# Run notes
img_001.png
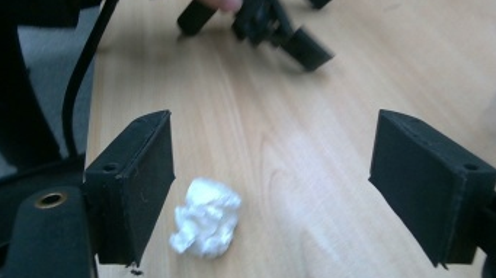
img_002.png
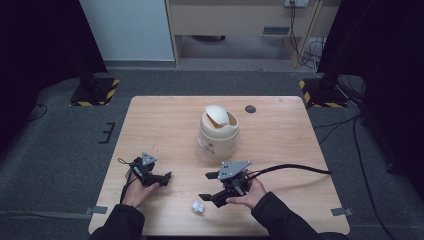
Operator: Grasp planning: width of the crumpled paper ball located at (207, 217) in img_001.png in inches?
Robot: 1.4 inches
